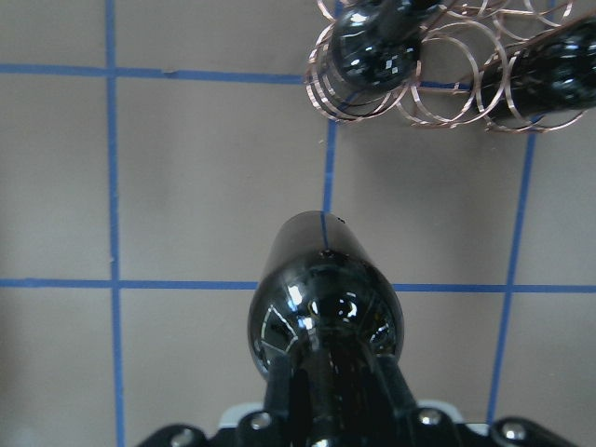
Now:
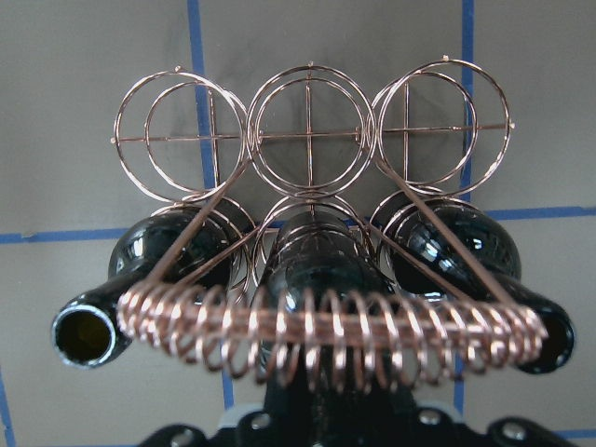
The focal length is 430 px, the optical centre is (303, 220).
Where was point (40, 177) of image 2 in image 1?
[186, 19]
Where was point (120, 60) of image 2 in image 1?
out of view
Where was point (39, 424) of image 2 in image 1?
[146, 259]
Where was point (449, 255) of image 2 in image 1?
[592, 40]
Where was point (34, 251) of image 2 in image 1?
[169, 89]
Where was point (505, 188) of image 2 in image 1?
hidden
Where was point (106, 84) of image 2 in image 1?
out of view
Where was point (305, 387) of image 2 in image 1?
moved
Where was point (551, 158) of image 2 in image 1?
out of view
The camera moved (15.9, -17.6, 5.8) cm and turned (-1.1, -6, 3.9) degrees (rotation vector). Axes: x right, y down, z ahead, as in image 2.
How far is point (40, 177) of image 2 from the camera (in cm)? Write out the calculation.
Match in image 1: (186, 19)
Lens distortion: small
Corrected for the turn = (186, 19) rotated by (1.1, 6, -3.9) degrees = (219, 21)
Disparity in x = 219 − 40 = 179 px
Pixels from centre = 219 − 303 = -84 px
Depth = (focal length × move right − pixels from centre × move ahead) / disparity = (430 × 15.9 − (-84) × 5.8) / 179 = (6837 − (-487.2)) / 179 = 7324.2 / 179 = 40.9 cm
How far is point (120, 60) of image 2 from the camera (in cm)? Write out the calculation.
Match in image 1: out of view, so can't triangulate
Estimated depth ≈ 38.6 cm
